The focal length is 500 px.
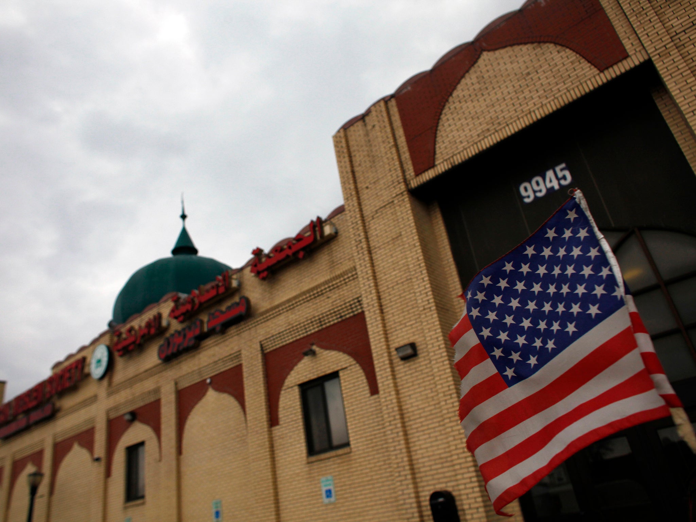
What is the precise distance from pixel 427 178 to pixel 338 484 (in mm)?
6343

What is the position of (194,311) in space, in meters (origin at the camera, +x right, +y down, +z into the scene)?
(-4.36, 1.45, 14.15)

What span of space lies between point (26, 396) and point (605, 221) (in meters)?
21.5

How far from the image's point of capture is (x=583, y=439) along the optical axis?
383 centimetres

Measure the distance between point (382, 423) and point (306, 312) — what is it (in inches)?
126

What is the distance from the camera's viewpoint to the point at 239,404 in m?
12.4

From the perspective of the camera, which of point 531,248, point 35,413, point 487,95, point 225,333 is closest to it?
point 531,248

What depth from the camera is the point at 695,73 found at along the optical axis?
7.41 m

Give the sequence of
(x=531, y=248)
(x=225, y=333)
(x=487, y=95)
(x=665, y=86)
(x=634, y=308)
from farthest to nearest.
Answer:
1. (x=225, y=333)
2. (x=487, y=95)
3. (x=665, y=86)
4. (x=531, y=248)
5. (x=634, y=308)

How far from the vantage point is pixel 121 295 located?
2134 cm

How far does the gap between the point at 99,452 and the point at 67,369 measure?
162 inches

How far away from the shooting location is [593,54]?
8336 millimetres

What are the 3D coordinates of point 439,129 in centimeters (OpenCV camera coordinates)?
(186, -267, 1009)

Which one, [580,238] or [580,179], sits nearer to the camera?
[580,238]

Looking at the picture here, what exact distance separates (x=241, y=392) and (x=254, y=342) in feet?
4.25

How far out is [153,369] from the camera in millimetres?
15172

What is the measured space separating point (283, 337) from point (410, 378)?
3868 millimetres

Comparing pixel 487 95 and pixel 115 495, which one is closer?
pixel 487 95

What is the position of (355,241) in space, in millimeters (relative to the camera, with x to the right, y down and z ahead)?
(164, -413, 10688)

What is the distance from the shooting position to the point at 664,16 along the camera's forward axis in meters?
7.87

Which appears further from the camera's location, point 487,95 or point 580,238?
point 487,95

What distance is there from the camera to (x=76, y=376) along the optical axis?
17.8 meters

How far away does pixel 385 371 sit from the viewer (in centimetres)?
940
